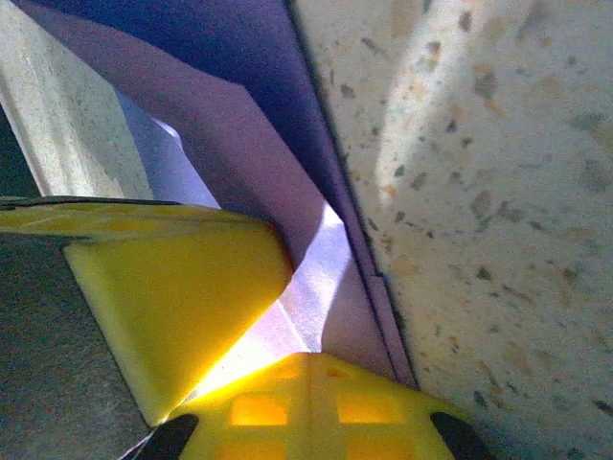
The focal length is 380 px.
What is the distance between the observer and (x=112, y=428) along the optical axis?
0.061 meters

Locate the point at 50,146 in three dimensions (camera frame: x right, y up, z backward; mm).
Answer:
(-191, 65, -275)

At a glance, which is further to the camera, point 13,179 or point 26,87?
point 13,179

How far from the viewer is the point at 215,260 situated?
0.227 ft

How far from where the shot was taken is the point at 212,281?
68 millimetres

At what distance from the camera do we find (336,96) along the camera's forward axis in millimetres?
58

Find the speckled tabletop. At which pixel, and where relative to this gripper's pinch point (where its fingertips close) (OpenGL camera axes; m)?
[479,211], offset (0.020, 0.037, 0.045)

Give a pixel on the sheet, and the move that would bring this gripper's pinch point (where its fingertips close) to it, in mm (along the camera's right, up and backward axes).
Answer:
(239, 145), offset (-16, 53, 14)

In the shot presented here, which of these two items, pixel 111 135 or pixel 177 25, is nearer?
pixel 177 25

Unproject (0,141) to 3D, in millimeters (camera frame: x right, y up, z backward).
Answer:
(-369, 111, -446)

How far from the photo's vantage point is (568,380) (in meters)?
0.047

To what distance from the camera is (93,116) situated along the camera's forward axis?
162 millimetres

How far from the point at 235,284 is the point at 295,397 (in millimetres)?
24

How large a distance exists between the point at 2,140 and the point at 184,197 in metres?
0.476

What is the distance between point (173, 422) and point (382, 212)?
0.159ft

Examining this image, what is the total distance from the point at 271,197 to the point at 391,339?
37 millimetres

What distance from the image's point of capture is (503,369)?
54 millimetres

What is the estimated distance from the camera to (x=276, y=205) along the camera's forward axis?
0.078 metres

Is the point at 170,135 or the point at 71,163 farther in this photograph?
the point at 71,163
